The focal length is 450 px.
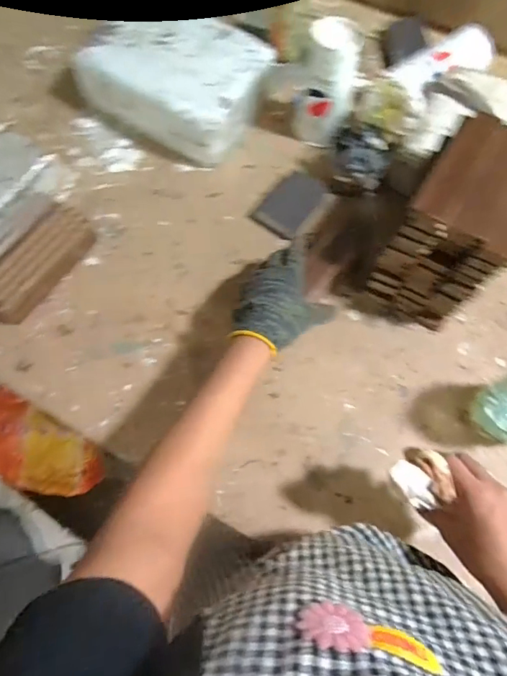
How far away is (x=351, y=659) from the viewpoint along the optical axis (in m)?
0.226

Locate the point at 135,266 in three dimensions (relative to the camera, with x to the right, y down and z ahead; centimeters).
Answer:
(-17.5, -10.6, 66.2)

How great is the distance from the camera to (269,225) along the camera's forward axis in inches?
27.30

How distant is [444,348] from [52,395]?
1.783 feet

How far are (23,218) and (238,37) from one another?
435 mm

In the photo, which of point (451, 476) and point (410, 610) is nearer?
point (410, 610)

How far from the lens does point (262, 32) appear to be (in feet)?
2.678

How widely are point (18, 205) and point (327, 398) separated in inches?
20.35

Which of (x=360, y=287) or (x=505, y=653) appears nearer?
(x=505, y=653)

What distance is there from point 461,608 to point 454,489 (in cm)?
14.1

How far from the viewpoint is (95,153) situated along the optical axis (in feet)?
2.406

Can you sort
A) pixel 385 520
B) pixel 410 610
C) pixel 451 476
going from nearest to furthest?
1. pixel 410 610
2. pixel 451 476
3. pixel 385 520

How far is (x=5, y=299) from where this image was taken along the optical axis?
0.608 m

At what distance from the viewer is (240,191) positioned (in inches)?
28.11

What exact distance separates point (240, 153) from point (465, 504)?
0.605 meters

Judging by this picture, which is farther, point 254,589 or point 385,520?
point 385,520

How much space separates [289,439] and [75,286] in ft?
1.220

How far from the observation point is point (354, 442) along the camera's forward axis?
23.06 inches

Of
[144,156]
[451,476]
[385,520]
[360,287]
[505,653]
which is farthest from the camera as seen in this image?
[144,156]

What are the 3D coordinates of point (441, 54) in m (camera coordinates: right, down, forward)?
(0.316, -0.475, 0.752)

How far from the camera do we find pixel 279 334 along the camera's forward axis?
1.608 feet

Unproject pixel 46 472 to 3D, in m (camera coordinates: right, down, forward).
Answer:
(-0.526, 0.341, 1.139)

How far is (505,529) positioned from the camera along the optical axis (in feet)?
1.316
